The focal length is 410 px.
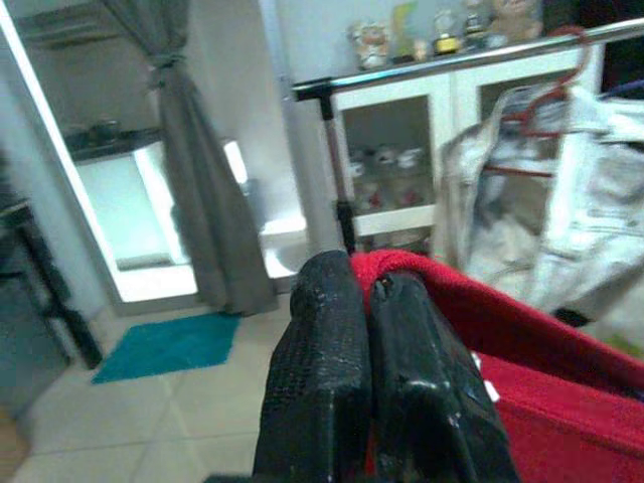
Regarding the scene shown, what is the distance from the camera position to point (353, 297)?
73mm

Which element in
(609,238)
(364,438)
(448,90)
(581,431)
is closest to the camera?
(364,438)

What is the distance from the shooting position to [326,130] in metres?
0.576

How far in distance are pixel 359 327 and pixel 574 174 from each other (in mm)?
574

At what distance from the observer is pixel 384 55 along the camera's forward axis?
1.261 meters

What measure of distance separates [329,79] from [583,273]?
422 millimetres

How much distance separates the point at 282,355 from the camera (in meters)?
0.067

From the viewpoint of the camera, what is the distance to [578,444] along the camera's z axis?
96 millimetres

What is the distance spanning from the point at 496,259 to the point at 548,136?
0.205 meters

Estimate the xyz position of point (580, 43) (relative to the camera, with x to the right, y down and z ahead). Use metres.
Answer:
(0.324, -0.256, 0.523)

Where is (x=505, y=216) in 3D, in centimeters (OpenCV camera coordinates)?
(29.1, -4.1, 67.1)

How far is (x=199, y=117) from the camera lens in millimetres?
1312

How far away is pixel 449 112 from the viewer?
1.068 metres

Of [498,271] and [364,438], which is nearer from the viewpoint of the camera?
[364,438]

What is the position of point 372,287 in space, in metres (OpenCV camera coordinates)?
(0.008, 0.009, 0.077)

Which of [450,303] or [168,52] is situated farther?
[168,52]

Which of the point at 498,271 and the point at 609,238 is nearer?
the point at 609,238

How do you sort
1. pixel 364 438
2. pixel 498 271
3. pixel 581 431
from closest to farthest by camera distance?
pixel 364 438 → pixel 581 431 → pixel 498 271

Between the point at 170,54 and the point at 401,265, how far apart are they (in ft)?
4.629

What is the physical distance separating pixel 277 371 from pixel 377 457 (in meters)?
0.020

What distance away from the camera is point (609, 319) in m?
0.639

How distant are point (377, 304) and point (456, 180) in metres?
0.582

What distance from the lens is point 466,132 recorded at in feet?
2.137
